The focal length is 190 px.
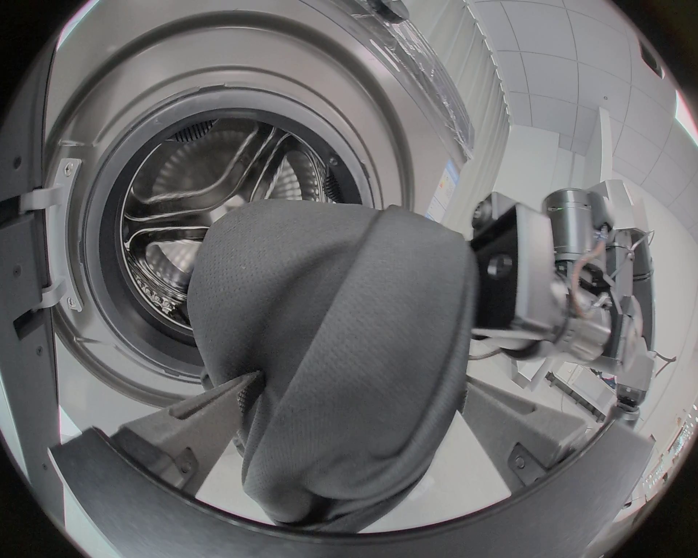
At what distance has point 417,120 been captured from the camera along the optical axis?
0.612ft

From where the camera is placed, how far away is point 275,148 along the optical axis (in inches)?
13.97

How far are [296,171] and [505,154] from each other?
9.222 feet

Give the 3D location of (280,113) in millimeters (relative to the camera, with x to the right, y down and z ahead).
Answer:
(-55, -134, 117)

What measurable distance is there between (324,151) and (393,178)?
0.308 feet

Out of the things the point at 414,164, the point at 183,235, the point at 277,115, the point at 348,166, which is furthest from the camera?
the point at 183,235

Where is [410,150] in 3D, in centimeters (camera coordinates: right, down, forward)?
(7.9, -16.4, 20.5)

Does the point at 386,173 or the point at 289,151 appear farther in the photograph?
the point at 289,151

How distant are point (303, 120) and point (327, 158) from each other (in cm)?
5.6

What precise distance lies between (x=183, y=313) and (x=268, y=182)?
33.4 centimetres

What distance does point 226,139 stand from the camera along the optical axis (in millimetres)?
294

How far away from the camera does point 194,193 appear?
29.6 centimetres

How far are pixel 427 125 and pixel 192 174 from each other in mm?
430

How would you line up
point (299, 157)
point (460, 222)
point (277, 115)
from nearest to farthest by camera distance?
1. point (277, 115)
2. point (299, 157)
3. point (460, 222)

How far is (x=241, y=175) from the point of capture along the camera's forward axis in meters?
0.33

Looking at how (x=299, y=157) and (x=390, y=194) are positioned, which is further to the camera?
(x=299, y=157)

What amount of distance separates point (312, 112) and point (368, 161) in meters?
0.08

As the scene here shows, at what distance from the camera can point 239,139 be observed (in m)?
0.31

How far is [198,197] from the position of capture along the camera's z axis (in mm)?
303

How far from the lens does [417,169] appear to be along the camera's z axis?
229 millimetres

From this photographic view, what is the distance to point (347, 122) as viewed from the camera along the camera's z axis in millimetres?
158

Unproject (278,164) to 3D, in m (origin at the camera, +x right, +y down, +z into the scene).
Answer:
(-0.161, -0.261, 0.378)

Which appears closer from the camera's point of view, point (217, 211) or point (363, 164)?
point (363, 164)
